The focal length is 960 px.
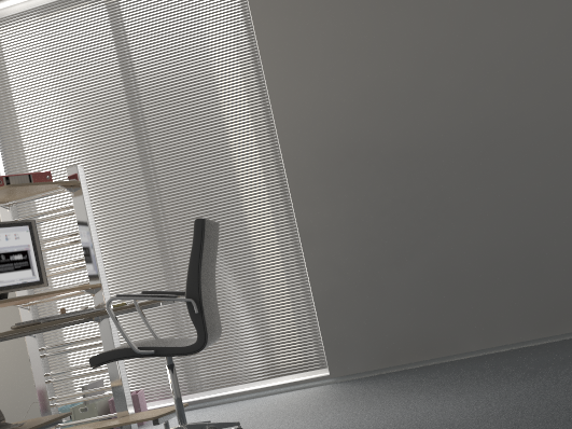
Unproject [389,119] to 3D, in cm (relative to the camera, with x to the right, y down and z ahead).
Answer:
(63, -58, 577)

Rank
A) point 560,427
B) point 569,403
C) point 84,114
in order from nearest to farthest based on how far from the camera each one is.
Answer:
point 560,427, point 569,403, point 84,114

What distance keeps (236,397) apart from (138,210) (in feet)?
4.52

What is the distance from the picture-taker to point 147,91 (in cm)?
633

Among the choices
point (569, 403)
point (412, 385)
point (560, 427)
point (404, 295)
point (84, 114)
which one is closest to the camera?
point (560, 427)

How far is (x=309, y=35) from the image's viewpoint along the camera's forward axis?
5922mm

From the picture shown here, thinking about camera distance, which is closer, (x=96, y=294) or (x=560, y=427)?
(x=560, y=427)

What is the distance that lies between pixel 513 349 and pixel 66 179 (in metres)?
3.14

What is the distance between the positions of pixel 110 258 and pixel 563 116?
10.0 feet

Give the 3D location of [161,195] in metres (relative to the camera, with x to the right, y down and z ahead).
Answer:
(-0.81, -0.12, 6.29)

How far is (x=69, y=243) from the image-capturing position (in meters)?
5.48

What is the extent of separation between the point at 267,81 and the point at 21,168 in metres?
1.86

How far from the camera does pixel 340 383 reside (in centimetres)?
578

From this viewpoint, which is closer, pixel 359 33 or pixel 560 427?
pixel 560 427

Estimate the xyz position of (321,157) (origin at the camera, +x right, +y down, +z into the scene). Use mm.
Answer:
(221, -349, 5900)

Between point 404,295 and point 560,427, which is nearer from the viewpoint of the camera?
point 560,427

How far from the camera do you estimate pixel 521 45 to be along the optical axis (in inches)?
218

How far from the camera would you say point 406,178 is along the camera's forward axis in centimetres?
574

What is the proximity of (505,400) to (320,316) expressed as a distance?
2.09 meters

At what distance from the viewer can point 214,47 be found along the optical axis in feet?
20.3

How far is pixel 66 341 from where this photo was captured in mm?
6504

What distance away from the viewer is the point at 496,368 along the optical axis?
4.94 meters

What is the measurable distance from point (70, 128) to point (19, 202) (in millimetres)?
1046
